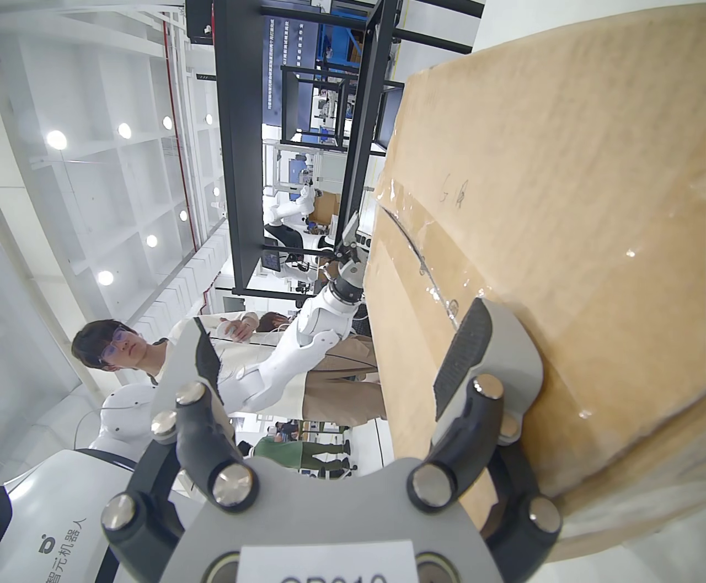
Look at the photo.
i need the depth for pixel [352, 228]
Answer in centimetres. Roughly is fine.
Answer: 43 cm
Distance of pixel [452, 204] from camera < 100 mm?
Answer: no
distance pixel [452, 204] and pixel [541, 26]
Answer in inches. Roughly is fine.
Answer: 14 in
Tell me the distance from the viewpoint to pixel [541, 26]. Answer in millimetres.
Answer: 278 mm
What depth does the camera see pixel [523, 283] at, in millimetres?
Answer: 94 mm
